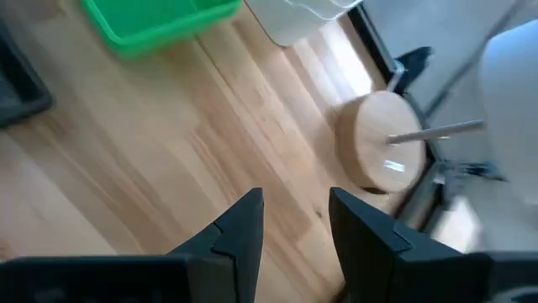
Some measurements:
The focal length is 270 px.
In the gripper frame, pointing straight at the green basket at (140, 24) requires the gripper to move up.
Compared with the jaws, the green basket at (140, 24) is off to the left.
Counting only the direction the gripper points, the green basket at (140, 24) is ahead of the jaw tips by 0.183 m.
